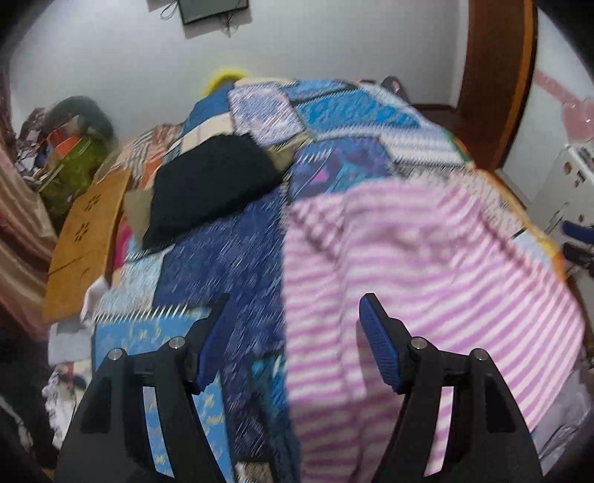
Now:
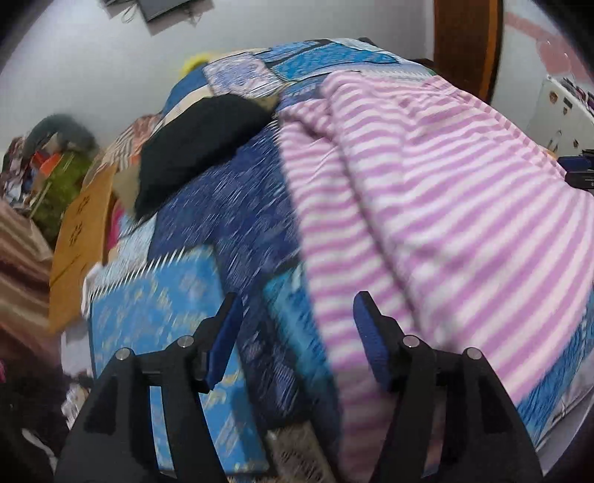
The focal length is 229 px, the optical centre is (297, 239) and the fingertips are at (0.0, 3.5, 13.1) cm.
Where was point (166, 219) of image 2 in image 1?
[172, 266]
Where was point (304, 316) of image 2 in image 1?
[277, 395]
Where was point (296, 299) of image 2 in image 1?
[274, 381]
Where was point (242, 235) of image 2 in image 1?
[239, 309]
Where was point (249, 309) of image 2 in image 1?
[236, 375]
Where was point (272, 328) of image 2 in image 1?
[252, 395]
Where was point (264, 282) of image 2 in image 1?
[253, 361]
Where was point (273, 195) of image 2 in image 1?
[270, 284]
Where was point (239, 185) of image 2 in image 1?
[242, 252]
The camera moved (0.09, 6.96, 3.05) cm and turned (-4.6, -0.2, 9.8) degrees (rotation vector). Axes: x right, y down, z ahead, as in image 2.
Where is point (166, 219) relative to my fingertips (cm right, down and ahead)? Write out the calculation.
In image 1: (172, 266)
Lens distortion: too large to triangulate
Depth by eye ≈ 25.7 cm
Right of the camera ≈ -16.8 cm
Down from the camera ≈ -2.6 cm
Offset = (right, down, depth) - fingertips = (-16.8, -2.6, 25.7) - (0.0, 3.5, 13.1) = (-16.8, -6.1, 12.6) cm
Between the fingers? no
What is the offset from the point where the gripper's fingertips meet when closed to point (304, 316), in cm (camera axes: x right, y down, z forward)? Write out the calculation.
In image 1: (277, 395)
Lens distortion: too large to triangulate
Depth by eye ≈ 13.7 cm
Right of the camera ≈ 0.4 cm
Down from the camera ≈ 4.8 cm
Offset = (right, down, depth) - fingertips = (0.4, 4.8, 13.7) - (0.0, 3.5, 13.1) = (0.4, 1.3, 0.6) cm
Between the fingers? maybe
